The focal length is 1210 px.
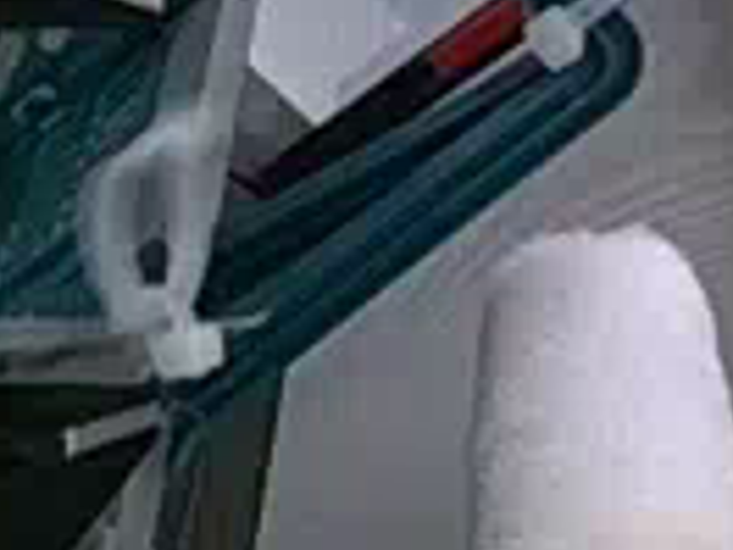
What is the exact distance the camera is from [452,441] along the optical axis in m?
0.415

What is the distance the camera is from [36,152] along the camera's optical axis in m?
0.368

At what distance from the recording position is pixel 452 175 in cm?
20.1

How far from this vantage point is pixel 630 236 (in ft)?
0.669

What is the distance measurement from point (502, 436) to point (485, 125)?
0.054 m

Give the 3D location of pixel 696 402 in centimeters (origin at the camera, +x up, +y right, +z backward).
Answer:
(-1.9, 4.9, -17.4)

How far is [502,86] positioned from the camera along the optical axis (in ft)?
0.665

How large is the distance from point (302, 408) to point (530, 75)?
1.068 ft

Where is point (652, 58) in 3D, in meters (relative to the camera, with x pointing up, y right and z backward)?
(0.086, 0.113, -0.464)

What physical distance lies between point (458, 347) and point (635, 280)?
0.256 m

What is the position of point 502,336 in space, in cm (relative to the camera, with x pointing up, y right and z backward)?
(-1.0, 2.2, -19.6)

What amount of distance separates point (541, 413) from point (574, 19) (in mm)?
60

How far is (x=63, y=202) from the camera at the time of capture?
32.5cm

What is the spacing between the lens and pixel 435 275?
490 mm

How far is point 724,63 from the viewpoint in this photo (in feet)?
1.387

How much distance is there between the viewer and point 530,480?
6.47 inches
